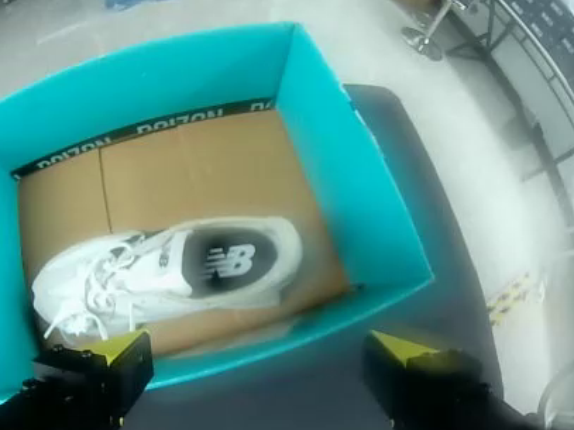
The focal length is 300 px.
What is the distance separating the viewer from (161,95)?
0.303 meters

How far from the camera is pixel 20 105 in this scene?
0.652ft

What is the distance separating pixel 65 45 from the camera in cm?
127.1

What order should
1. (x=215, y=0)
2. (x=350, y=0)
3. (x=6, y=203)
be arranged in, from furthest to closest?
1. (x=350, y=0)
2. (x=215, y=0)
3. (x=6, y=203)

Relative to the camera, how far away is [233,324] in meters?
0.307

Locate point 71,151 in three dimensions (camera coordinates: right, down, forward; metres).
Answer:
(-0.281, -0.088, 0.311)

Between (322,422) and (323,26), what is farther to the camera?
(323,26)

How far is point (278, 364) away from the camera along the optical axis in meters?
0.310

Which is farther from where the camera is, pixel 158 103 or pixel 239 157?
pixel 239 157

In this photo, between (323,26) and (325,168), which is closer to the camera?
(325,168)

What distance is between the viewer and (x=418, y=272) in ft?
0.732

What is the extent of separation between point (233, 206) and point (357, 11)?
7.259ft

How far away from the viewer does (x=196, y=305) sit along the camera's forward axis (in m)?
0.220

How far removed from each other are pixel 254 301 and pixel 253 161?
0.175m

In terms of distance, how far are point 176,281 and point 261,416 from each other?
210 millimetres

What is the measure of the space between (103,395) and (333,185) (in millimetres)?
295

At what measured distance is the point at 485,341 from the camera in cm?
37.6

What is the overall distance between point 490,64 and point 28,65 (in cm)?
366.4

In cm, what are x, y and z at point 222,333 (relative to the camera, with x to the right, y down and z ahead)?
(-7.0, 12.9, 30.2)

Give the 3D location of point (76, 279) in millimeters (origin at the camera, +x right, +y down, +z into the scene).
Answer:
(-198, 60, 227)

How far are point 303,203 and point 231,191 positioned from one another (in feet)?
0.294

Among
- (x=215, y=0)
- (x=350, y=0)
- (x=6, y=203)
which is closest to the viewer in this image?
(x=6, y=203)

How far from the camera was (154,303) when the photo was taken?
0.214 metres
